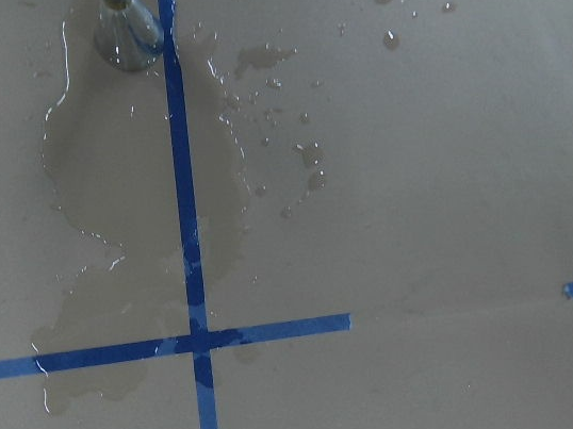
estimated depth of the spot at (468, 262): 32.5 cm
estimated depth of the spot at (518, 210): 33.4 cm
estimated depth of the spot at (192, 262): 29.5 cm
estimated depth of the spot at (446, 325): 31.9 cm
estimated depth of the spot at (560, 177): 34.1 cm
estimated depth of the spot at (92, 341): 28.2 cm
